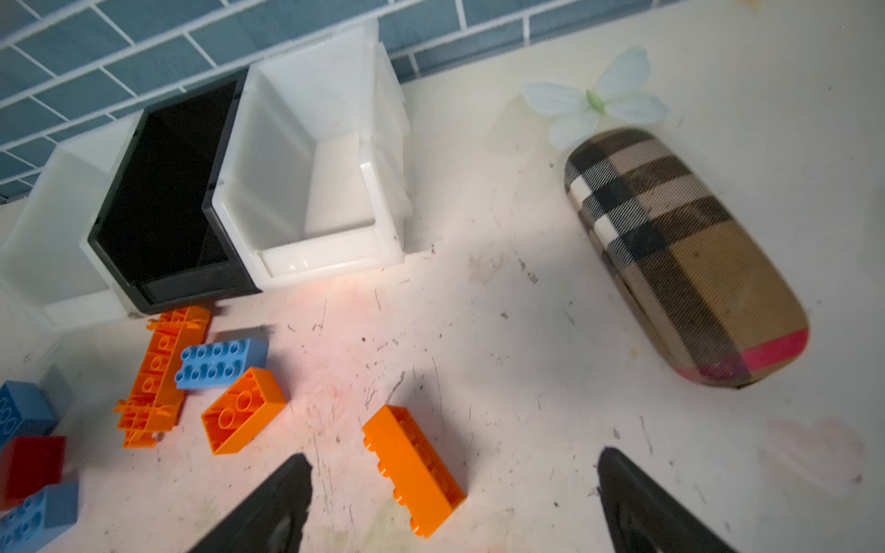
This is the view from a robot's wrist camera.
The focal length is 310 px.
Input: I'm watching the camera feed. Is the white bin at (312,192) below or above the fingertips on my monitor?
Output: above
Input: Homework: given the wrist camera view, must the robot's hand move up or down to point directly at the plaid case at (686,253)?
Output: up
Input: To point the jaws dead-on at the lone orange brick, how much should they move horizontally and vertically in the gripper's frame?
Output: 1.8cm to the left; 7.0cm down
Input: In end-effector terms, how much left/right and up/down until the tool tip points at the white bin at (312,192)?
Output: 13.6cm to the left; 2.8cm up
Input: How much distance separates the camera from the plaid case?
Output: approx. 16.9cm
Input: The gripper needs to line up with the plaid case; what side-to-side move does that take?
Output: 12.9cm to the right
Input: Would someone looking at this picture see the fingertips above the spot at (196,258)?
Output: no
